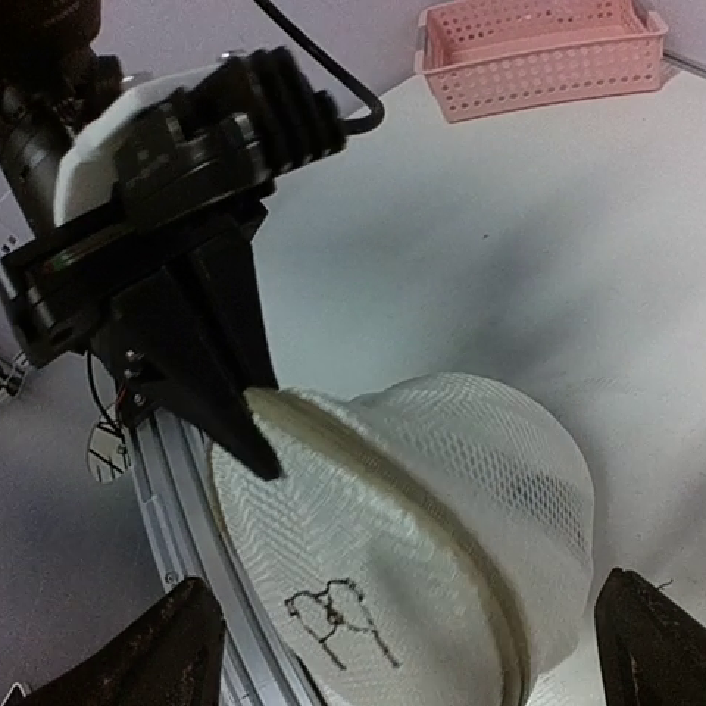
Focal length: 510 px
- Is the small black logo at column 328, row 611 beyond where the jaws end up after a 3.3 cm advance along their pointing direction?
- yes
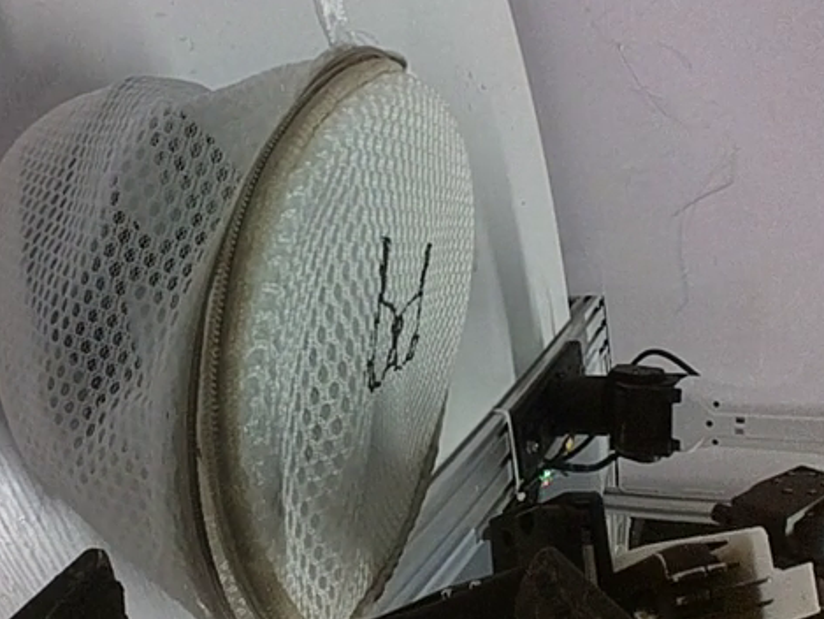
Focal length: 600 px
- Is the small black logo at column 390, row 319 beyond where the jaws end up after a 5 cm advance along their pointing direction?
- yes
